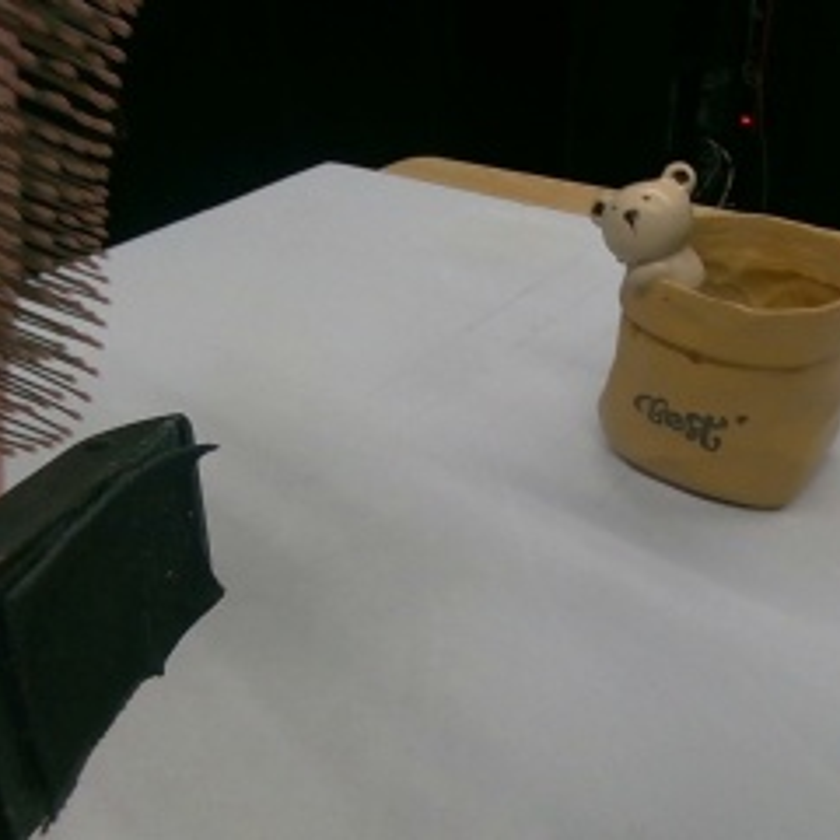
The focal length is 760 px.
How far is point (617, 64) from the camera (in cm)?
143.5
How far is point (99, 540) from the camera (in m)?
0.068
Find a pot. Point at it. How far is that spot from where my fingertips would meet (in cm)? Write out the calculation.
Where the fingertips would meet: pixel (573, 464), depth ~ 11.2 cm
Pot: pixel (736, 358), depth ~ 22.5 cm
Ahead = object depth - fingertip depth = 22.5 - 11.2 = 11.3 cm
Right of the fingertips ~ 5.7 cm
Down from the fingertips ~ -2.5 cm
Distance = sqrt(ahead**2 + right**2 + down**2) = sqrt(11.3**2 + 5.7**2 + (-2.5)**2) = 12.9 cm
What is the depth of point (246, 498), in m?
0.280
